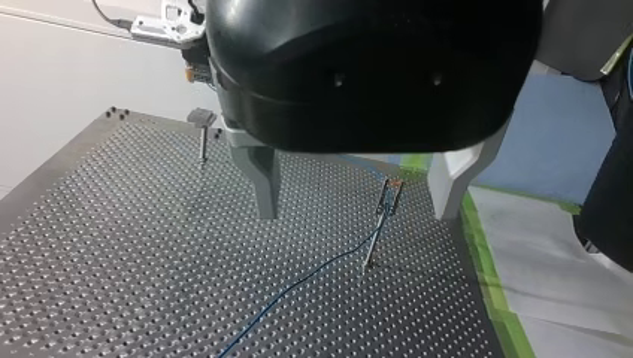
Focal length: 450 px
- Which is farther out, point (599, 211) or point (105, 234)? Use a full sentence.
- Depth comparison of point (599, 211) and point (105, 234): the farther is point (599, 211).
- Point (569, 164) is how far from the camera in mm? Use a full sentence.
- From where the picture was taken, point (569, 164) is about 1255 mm away.
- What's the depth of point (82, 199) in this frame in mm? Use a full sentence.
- The z-distance from the camera to point (82, 199) is 753 mm.
